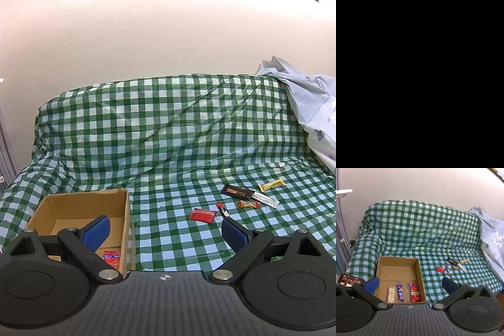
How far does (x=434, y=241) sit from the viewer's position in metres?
0.962

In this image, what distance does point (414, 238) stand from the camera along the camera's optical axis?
90.0 cm

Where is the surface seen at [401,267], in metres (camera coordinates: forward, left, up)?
(0.730, 0.144, -0.118)

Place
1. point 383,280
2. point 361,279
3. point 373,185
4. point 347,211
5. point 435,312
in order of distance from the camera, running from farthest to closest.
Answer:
point 347,211 → point 373,185 → point 383,280 → point 361,279 → point 435,312

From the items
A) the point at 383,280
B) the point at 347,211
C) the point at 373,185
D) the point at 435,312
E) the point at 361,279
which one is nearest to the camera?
the point at 435,312

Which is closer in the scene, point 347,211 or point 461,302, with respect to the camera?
point 461,302

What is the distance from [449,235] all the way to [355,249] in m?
0.872

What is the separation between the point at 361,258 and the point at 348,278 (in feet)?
0.554

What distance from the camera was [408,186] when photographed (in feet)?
2.451

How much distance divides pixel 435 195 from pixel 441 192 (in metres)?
0.079

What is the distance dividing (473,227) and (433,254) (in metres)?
0.596

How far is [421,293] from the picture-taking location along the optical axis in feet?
1.812

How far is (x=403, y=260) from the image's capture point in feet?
2.278

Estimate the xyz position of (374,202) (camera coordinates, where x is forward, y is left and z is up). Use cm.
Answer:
(78.4, 43.6, 49.2)

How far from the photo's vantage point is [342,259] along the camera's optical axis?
789 millimetres

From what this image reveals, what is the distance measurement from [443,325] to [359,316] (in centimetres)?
5.0

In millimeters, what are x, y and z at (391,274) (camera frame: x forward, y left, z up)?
(657, 206, -165)

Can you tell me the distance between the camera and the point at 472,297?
2.60 inches

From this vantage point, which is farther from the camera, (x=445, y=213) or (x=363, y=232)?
(x=445, y=213)

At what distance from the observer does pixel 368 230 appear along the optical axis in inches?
30.04

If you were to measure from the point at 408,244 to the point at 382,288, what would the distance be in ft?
1.573

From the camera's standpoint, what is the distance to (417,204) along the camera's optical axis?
779 mm

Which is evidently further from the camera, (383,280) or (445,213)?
(445,213)
